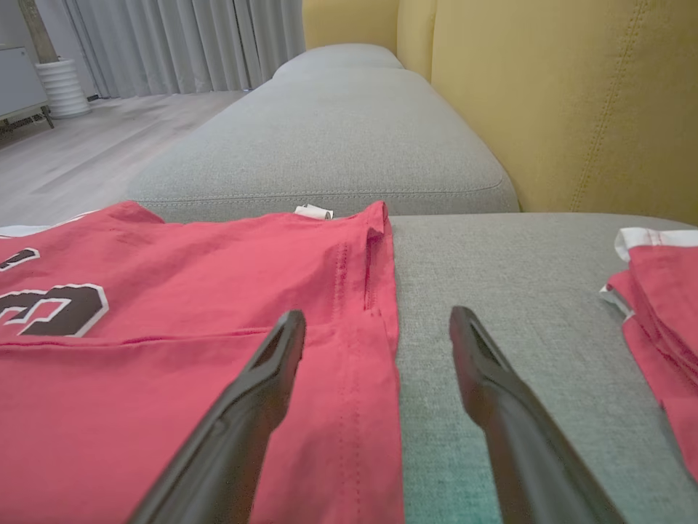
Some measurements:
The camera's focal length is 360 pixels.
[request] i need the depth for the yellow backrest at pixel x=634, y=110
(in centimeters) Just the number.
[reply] 34.6
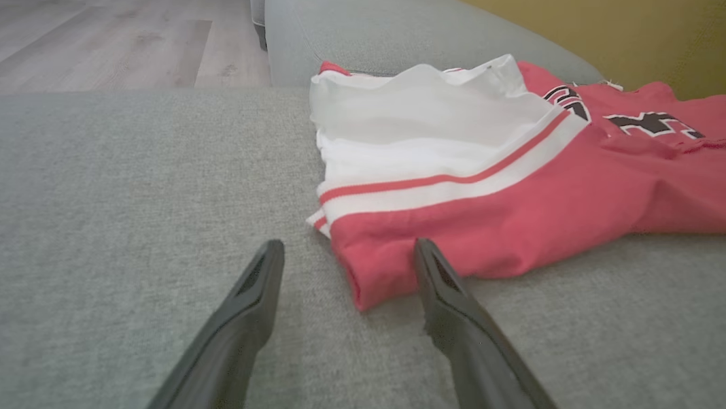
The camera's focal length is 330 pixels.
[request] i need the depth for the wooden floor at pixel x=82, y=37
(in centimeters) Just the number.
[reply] 141.3
